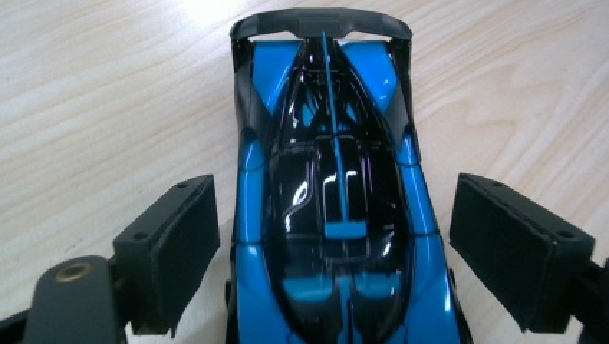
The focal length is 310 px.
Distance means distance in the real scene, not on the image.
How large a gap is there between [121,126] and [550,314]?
0.508ft

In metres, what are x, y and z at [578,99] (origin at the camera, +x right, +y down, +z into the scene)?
(0.137, -0.037, 0.155)

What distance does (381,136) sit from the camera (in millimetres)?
89

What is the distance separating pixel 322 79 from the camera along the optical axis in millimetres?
92

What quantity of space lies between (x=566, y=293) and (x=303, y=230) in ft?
0.186

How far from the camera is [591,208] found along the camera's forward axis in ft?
0.429

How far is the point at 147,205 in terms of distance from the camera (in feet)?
0.395

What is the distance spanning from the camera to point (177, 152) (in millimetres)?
130

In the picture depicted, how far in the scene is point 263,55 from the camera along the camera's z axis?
9.6cm

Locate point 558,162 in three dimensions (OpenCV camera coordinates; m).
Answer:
(0.114, -0.004, 0.139)

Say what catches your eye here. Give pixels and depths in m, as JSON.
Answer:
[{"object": "car", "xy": [338, 178], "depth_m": 0.083}]

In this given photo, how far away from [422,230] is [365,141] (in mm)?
28

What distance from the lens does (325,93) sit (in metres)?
0.091

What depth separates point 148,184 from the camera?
0.406 feet

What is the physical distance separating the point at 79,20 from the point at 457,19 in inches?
7.89

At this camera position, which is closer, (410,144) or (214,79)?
(410,144)

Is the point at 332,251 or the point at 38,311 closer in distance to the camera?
the point at 38,311

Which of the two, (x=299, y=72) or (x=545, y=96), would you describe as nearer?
(x=299, y=72)
